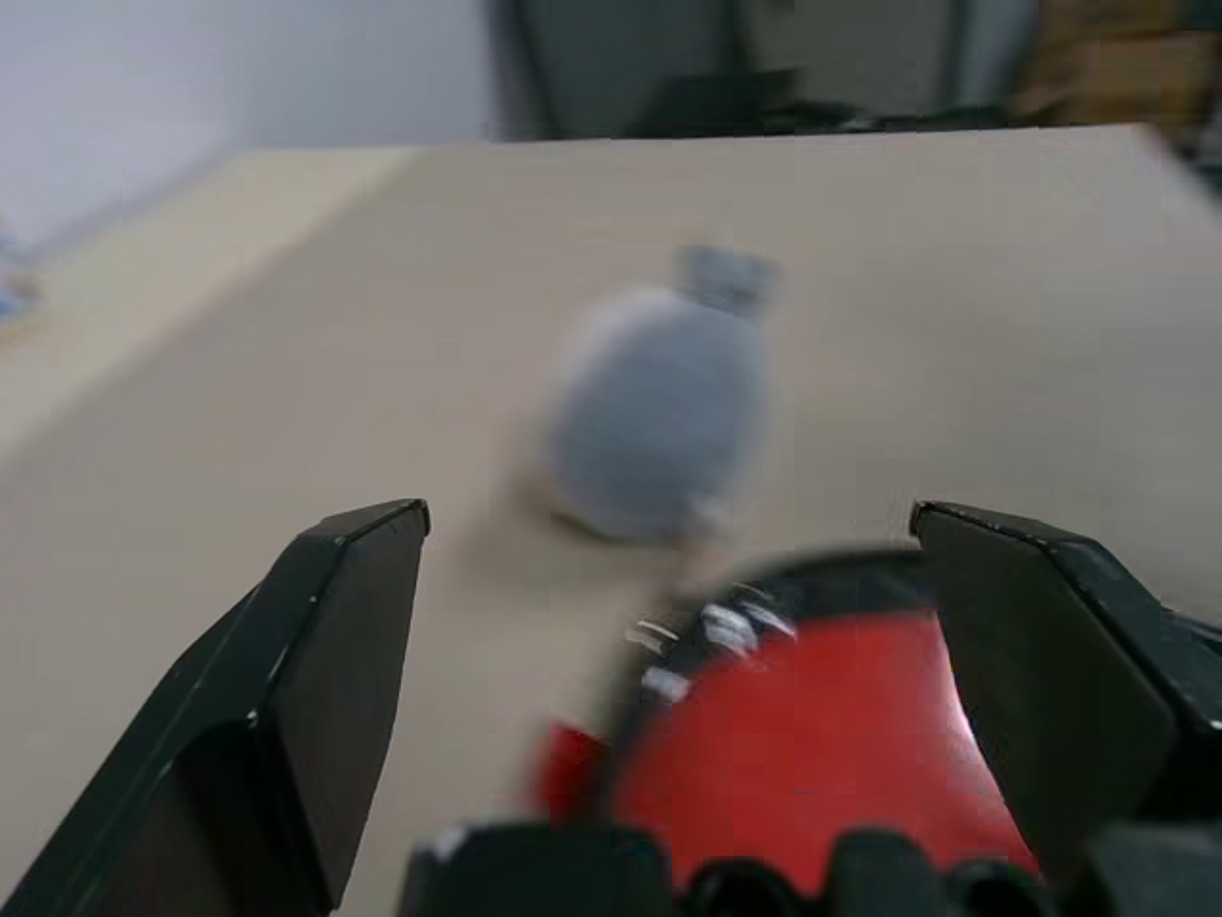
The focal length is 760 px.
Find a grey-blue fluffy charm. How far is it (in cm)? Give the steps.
Pixel: (659, 415)
Edges: (577, 359), (760, 425)
Size in the image = √((760 - 577)² + (425 - 359)²) = 195 px
Actual size ≈ 6.7 cm
Depth = focal length · actual size / size in the image = 760 · 6.7 / 195 = 26.1 cm
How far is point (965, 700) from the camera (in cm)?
9.0
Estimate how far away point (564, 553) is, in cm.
26.1
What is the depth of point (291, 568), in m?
0.073
